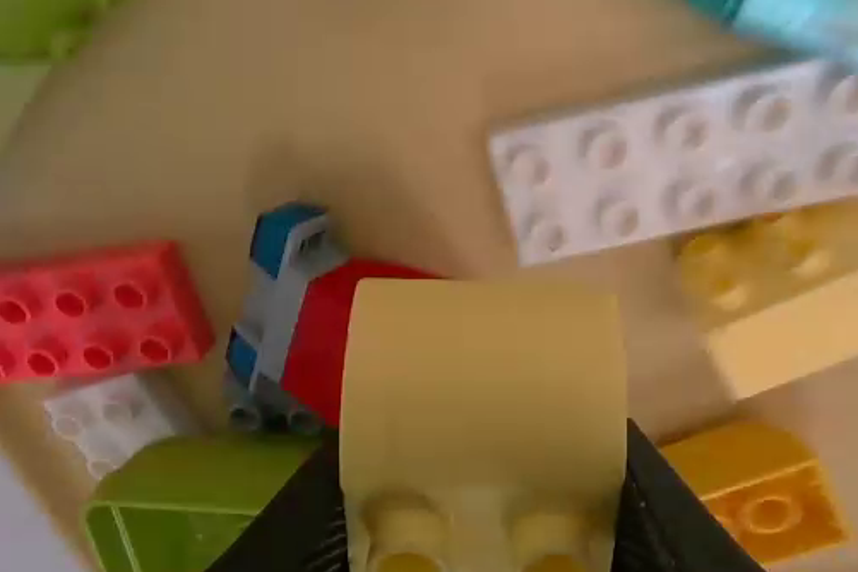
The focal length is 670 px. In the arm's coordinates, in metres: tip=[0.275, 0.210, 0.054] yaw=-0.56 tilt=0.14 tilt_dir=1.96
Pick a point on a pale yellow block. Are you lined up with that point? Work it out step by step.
Pale yellow block: pixel (482, 394)
Spot straight below the gripper: (480, 461)
Gap right in the image ≈ 0.002 m
Gap up in the image ≈ 0.019 m
Image right, in the arm's axes = (cos(yaw), sin(yaw)) = (cos(-0.56), sin(-0.56)) = (0.847, -0.531)
Image up, in the arm's axes = (-sin(yaw), cos(yaw)) = (0.531, 0.847)
Move = gap right × image right + gap up × image up = 0.002 × (0.847, -0.531) + 0.019 × (0.531, 0.847) = (0.012, 0.015) m
Target = tip + move = (0.275, 0.210) + (0.012, 0.015) = (0.287, 0.225) m
Distance to move = √(0.012² + 0.015²) = 0.019 m
Lined up (within 0.02 m)? 0.019 < 0.02, so yes
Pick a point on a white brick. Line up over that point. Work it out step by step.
White brick: pixel (737, 146)
Spot straight below the gripper: (480, 461)
Gap right in the image ≈ 0.049 m
Gap up in the image ≈ 0.027 m
Image right, in the arm's axes = (cos(yaw), sin(yaw)) = (cos(-0.56), sin(-0.56)) = (0.847, -0.531)
Image up, in the arm's axes = (-sin(yaw), cos(yaw)) = (0.531, 0.847)
Move = gap right × image right + gap up × image up = 0.049 × (0.847, -0.531) + 0.027 × (0.531, 0.847) = (0.056, -0.003) m
Target = tip + move = (0.275, 0.210) + (0.056, -0.003) = (0.331, 0.207) m
Distance to move = √(0.056² + (-0.003)²) = 0.056 m
Lined up before moving (within 0.02 m)? 0.056 ≥ 0.02, so no
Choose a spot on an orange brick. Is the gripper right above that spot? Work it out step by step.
Orange brick: pixel (764, 490)
Spot straight below the gripper: (480, 461)
Gap right in the image ≈ 0.067 m
Gap up in the image ≈ -0.064 m
Image right, in the arm's axes = (cos(yaw), sin(yaw)) = (cos(-0.56), sin(-0.56)) = (0.847, -0.531)
Image up, in the arm's axes = (-sin(yaw), cos(yaw)) = (0.531, 0.847)
Move = gap right × image right + gap up × image up = 0.067 × (0.847, -0.531) + (-0.064) × (0.531, 0.847) = (0.023, -0.090) m
Target = tip + move = (0.275, 0.210) + (0.023, -0.090) = (0.298, 0.120) m
Distance to move = √(0.023² + (-0.090)²) = 0.093 m
Lined up (within 0.02 m)? 0.093 ≥ 0.02, so no
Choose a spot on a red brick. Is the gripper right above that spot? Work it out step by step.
Red brick: pixel (76, 314)
Spot straight below the gripper: (480, 461)
Gap right in the image ≈ -0.112 m
Gap up in the image ≈ -0.018 m, ignoring height (the point only appears above the landing spot because of the viewpoint)
Image right, in the arm's axes = (cos(yaw), sin(yaw)) = (cos(-0.56), sin(-0.56)) = (0.847, -0.531)
Image up, in the arm's axes = (-sin(yaw), cos(yaw)) = (0.531, 0.847)
Move = gap right × image right + gap up × image up = -0.112 × (0.847, -0.531) + (-0.018) × (0.531, 0.847) = (-0.104, 0.044) m
Target = tip + move = (0.275, 0.210) + (-0.104, 0.044) = (0.171, 0.254) m
Distance to move = √((-0.104)² + 0.044²) = 0.113 m
Lined up (within 0.02 m)? 0.113 ≥ 0.02, so no
